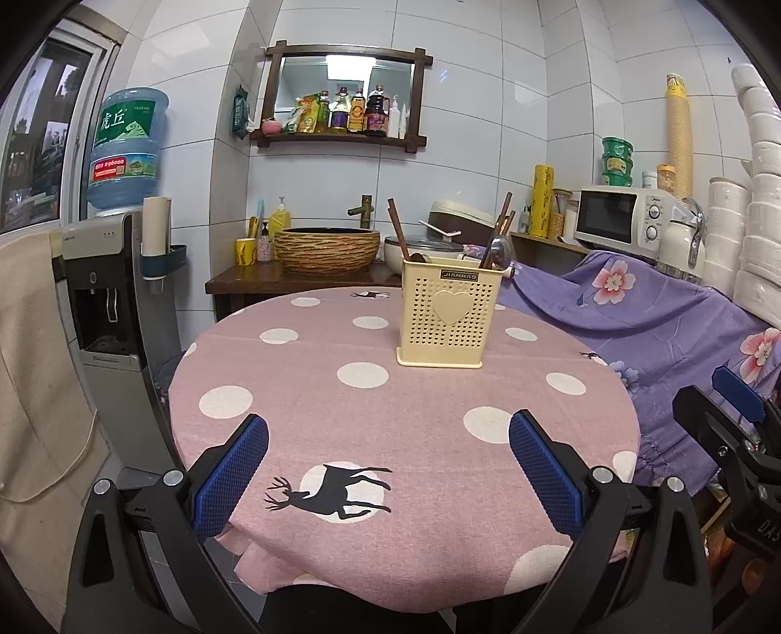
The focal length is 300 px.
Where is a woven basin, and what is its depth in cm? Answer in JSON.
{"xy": [318, 249], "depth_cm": 88.4}
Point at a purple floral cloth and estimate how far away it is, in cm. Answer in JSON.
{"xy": [625, 328], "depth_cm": 64.1}
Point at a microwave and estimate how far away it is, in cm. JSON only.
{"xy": [616, 219], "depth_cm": 81.2}
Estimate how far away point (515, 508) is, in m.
0.21
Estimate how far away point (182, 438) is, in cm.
24.6
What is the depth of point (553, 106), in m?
1.10
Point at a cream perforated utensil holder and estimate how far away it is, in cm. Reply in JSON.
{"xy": [448, 298], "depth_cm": 40.4}
